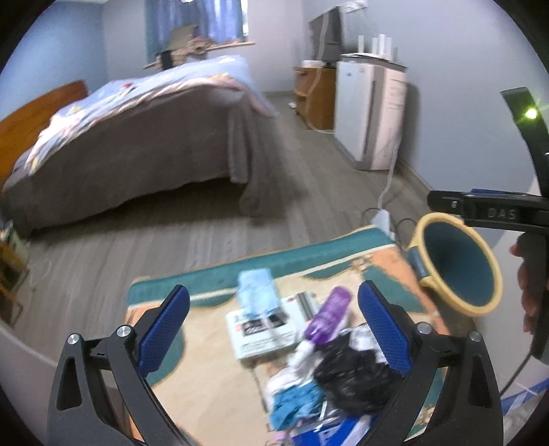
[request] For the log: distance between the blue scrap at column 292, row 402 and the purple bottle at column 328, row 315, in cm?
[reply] 12.0cm
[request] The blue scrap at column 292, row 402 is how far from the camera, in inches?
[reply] 6.9in
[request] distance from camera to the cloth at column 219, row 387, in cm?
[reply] 21.7cm
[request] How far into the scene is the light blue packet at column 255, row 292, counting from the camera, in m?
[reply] 0.284m
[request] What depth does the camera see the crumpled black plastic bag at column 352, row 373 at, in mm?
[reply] 160mm
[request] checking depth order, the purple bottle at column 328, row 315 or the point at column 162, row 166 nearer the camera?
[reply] the purple bottle at column 328, row 315
